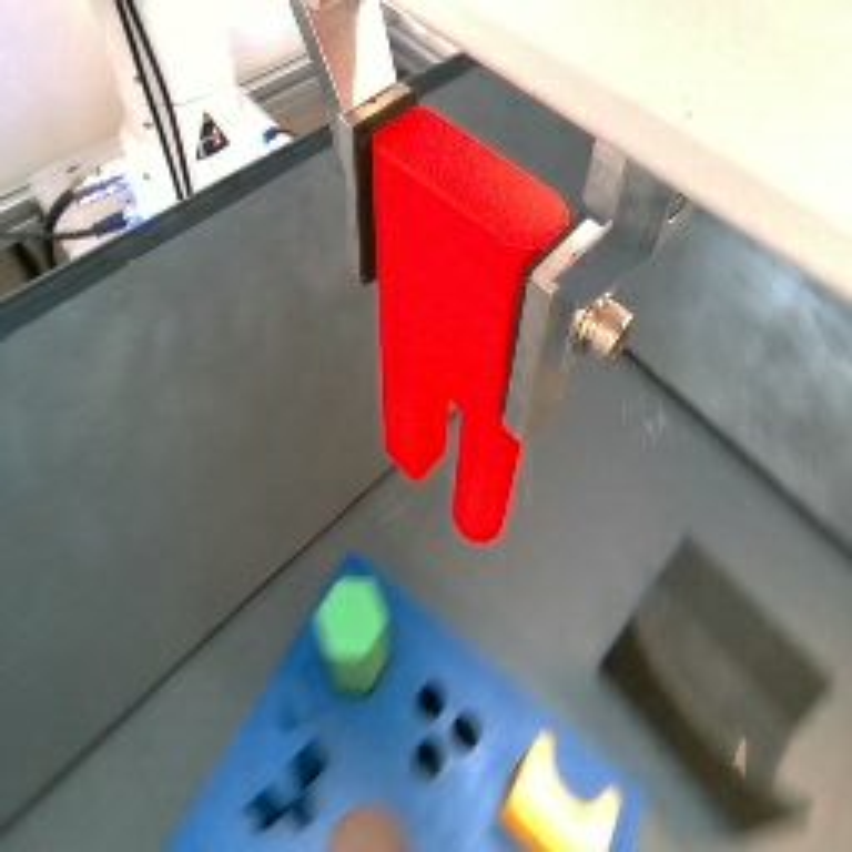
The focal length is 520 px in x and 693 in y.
Which way would a fan aimed from the dark fixture at the yellow peg at pixel (x=560, y=800) push the air, left or right as seen by the camera? Answer: left
Should a rope on the dark fixture be pulled rightwards to centre it in the frame? Answer: no
Loading items starting from the right side of the image, is the yellow peg at pixel (x=560, y=800) loaded after or before the green peg at pixel (x=354, y=627)? Answer: before
